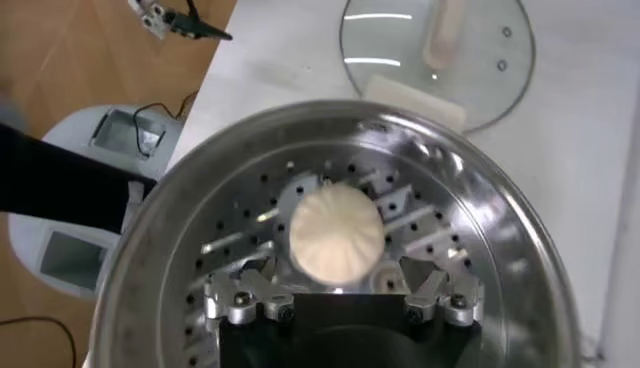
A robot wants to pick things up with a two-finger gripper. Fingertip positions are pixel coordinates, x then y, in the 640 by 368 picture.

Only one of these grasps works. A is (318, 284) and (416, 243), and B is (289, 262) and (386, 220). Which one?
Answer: B

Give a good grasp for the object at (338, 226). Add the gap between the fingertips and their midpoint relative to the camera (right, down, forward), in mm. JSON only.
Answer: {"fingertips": [[288, 209], [385, 263]], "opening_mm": 90, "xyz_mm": [10, 41, 267]}

